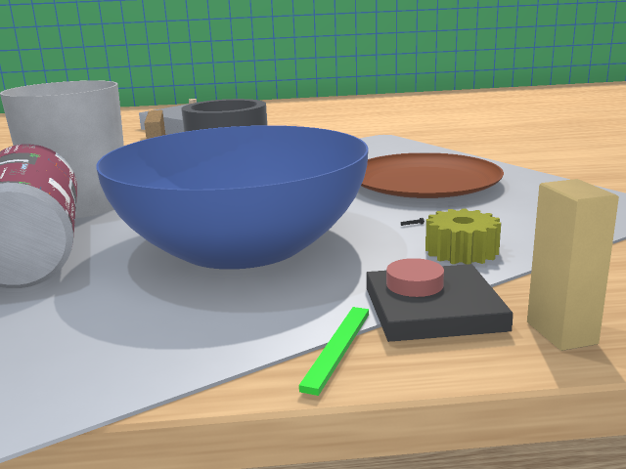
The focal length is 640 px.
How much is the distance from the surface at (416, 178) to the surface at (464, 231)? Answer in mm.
185
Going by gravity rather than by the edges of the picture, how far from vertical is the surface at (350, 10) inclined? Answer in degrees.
0
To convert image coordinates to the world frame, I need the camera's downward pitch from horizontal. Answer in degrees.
21
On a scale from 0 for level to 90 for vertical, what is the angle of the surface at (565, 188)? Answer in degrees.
1
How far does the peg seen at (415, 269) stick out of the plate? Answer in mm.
9
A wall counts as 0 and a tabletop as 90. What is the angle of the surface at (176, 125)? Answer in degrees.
0
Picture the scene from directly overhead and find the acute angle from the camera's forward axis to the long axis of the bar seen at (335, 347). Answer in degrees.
22
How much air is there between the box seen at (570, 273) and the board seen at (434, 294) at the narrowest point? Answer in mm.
12
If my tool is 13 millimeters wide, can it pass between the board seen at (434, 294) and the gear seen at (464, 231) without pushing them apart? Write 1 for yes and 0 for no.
1
